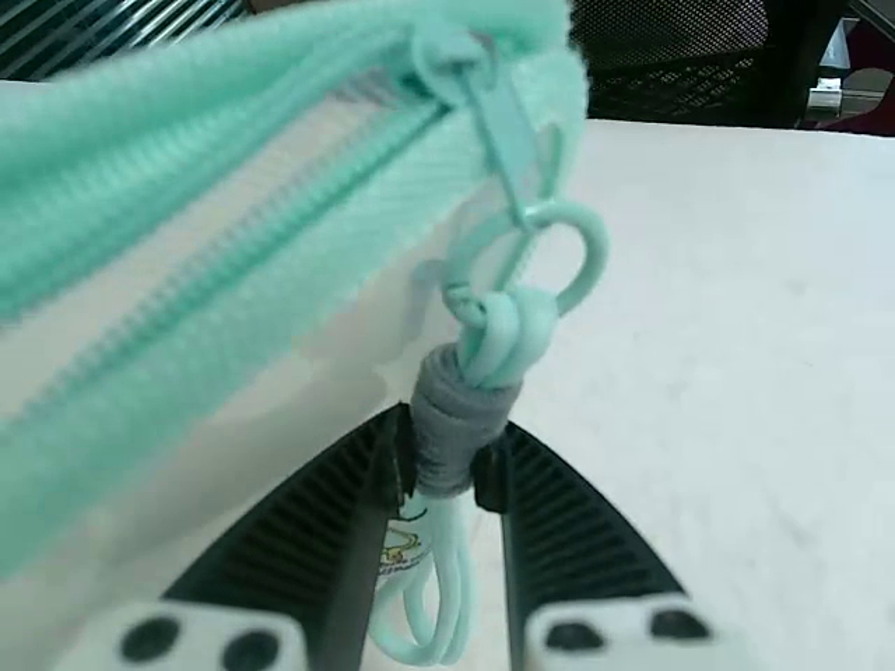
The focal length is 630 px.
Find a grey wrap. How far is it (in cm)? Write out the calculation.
Position in the image: (457, 418)
Endpoints: (411, 403), (483, 445)
Apparent span = √((483 − 411)² + (445 − 403)²) = 83 px
Real span ≈ 1.8 cm
Depth = focal length × real span ÷ apparent span = 630 × 1.8 ÷ 83 = 13.7 cm
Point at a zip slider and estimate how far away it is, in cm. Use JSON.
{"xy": [462, 69], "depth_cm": 10.5}
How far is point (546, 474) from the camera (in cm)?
11.9
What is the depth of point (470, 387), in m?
0.124
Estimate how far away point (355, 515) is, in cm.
10.9
